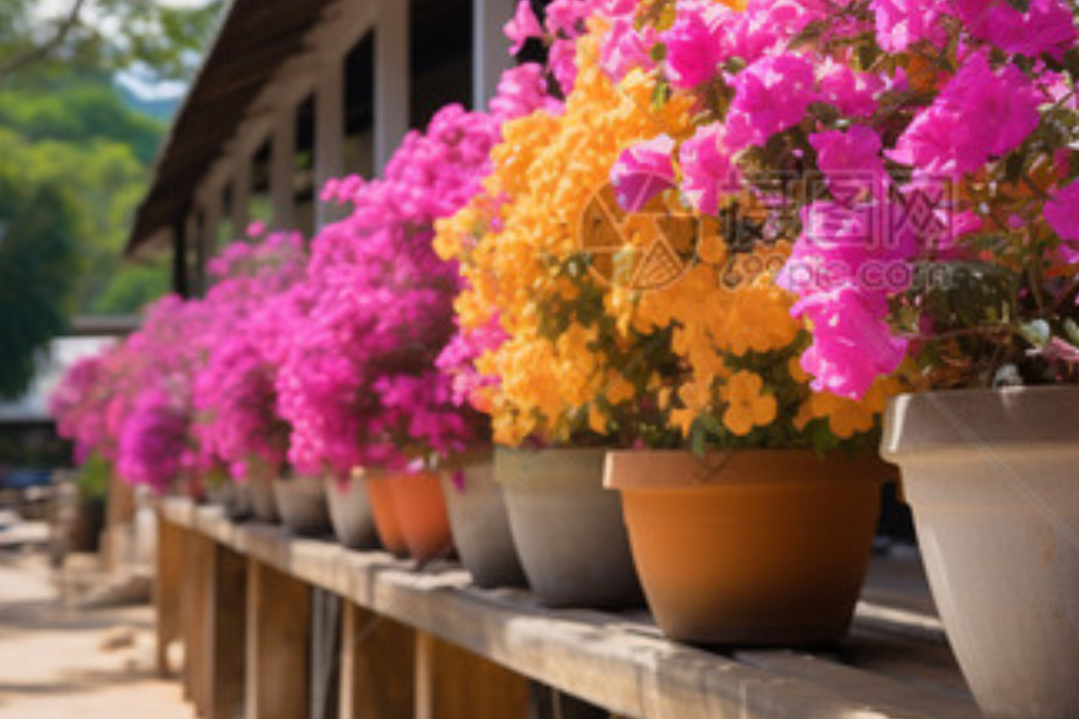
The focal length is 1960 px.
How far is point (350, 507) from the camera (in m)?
4.801
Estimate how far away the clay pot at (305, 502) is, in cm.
578.1
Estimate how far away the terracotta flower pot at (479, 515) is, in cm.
347.1
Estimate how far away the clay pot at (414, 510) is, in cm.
406.2
